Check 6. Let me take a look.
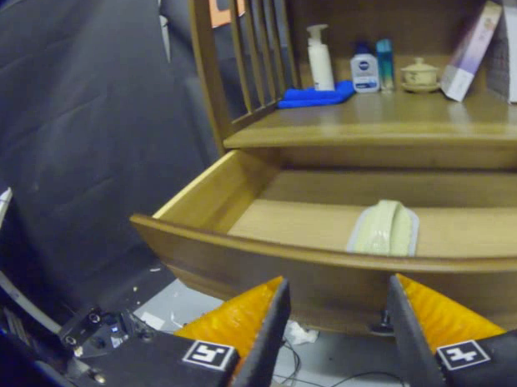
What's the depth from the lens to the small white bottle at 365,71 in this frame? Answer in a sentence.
The distance from the camera to the small white bottle at 365,71 is 49.8 cm.
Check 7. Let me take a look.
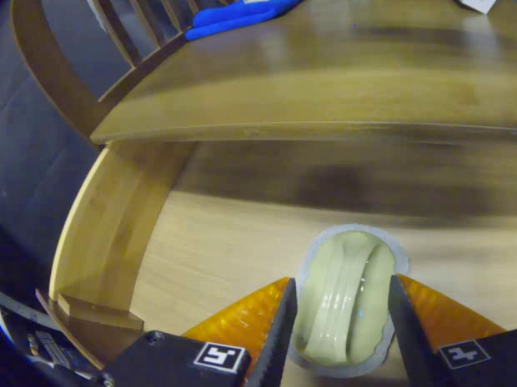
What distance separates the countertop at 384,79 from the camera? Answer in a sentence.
In this image, the depth of the countertop at 384,79 is roughly 11.5 cm.
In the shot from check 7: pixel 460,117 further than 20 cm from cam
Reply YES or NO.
NO
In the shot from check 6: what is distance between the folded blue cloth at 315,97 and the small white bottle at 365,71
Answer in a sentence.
A string stretched from the folded blue cloth at 315,97 to the small white bottle at 365,71 would measure 14.5 cm.
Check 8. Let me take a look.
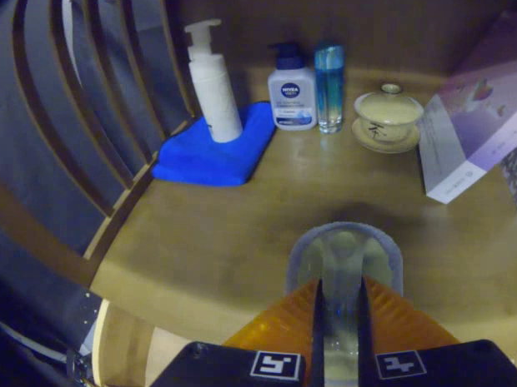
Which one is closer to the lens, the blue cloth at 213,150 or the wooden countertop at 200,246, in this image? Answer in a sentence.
Looking at the blue cloth at 213,150 and the wooden countertop at 200,246, what sits nearer the lens is the wooden countertop.
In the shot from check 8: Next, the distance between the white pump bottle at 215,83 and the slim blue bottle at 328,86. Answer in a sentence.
The direct distance between the white pump bottle at 215,83 and the slim blue bottle at 328,86 works out to 13.7 cm.
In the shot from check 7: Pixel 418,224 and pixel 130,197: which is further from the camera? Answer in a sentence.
From the camera's viewpoint, the farther of pixel 418,224 and pixel 130,197 is pixel 130,197.
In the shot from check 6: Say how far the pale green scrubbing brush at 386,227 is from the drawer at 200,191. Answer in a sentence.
The drawer at 200,191 lies at a distance from the pale green scrubbing brush at 386,227 of about 23.3 cm.
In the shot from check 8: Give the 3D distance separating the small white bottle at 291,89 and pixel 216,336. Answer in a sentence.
The vector from the small white bottle at 291,89 to pixel 216,336 has a length of 31.3 cm.
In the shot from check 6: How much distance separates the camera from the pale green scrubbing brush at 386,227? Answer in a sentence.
From where the picture was taken, the pale green scrubbing brush at 386,227 is about 27.1 cm away.
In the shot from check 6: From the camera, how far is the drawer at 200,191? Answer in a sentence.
Relative to the camera, the drawer at 200,191 sits at a depth of 34.6 cm.
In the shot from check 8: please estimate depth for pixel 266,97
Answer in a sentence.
Seen from the camera, pixel 266,97 lies at a depth of 37.1 cm.
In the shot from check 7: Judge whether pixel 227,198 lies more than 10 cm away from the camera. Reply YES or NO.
YES
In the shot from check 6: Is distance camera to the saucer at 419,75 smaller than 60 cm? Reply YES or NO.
YES
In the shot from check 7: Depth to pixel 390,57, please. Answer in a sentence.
Along the camera's viewing axis, pixel 390,57 is 12.5 cm out.
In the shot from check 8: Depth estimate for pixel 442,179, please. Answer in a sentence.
Pixel 442,179 lies at roughly 20.7 cm from the camera.
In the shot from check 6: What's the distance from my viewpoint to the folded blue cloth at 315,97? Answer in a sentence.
The folded blue cloth at 315,97 appears at a camera distance of 49.3 cm.
